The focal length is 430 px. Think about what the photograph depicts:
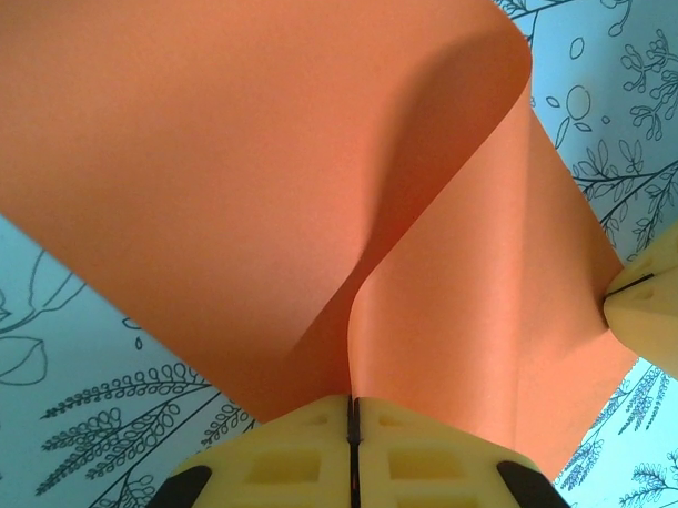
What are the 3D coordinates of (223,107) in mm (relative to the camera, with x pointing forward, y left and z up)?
(80, 21, 27)

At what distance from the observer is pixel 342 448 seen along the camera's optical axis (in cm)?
6.8

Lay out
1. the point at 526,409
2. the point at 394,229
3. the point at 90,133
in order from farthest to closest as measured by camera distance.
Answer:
1. the point at 526,409
2. the point at 394,229
3. the point at 90,133

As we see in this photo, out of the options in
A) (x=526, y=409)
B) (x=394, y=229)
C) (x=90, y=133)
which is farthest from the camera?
(x=526, y=409)

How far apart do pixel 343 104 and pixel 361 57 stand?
0.035 ft

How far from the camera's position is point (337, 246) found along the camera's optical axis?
9.2 centimetres

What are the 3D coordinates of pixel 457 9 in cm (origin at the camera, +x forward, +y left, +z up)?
(9.7, -2.7, 5.5)

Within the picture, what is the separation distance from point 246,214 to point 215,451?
42 millimetres

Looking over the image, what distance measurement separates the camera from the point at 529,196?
111 mm

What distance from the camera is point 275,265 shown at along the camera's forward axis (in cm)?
8.7

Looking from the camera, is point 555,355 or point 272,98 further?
point 555,355

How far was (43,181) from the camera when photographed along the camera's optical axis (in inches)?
2.80

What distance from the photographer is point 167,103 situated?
0.251 feet

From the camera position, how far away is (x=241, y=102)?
0.267ft

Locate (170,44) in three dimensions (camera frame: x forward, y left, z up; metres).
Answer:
(0.076, 0.030, 0.037)

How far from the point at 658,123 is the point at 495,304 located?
83 mm

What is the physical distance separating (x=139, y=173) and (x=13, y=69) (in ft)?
0.08

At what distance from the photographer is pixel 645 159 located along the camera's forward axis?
5.04 inches

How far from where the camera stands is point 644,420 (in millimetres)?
141
